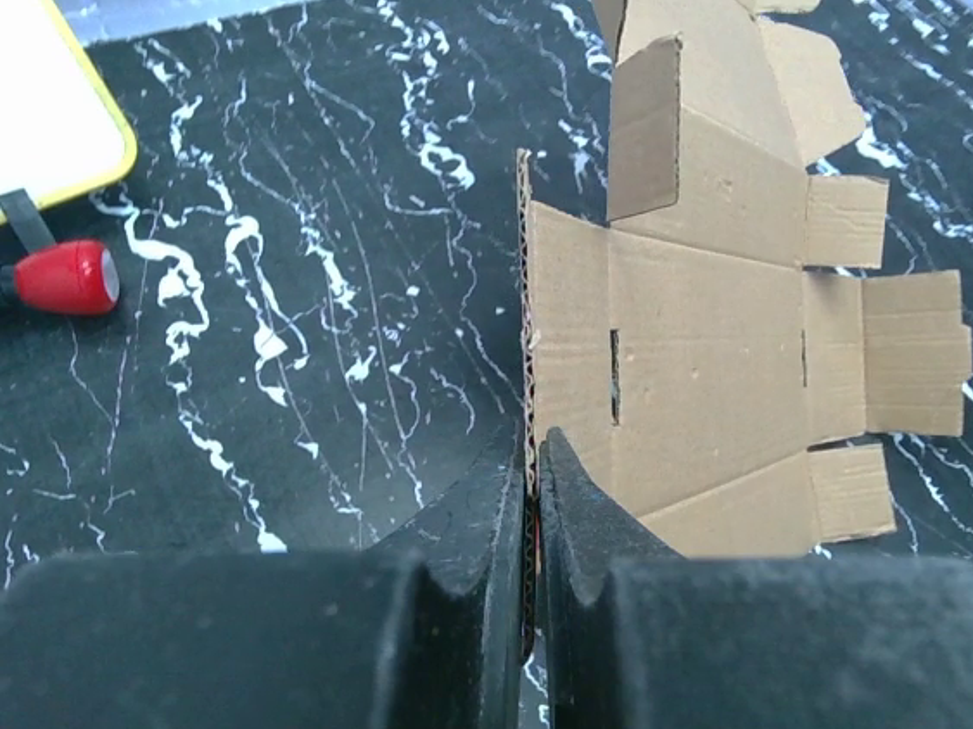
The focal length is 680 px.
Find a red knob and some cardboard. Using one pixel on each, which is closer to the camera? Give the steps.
Red knob: at (71, 278), depth ≈ 31.1 cm
Cardboard: at (700, 353), depth ≈ 24.4 cm
Comparison: 24.4 < 31.1
Closer: cardboard
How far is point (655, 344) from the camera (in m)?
0.22
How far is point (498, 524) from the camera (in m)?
0.09
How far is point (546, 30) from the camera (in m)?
0.50
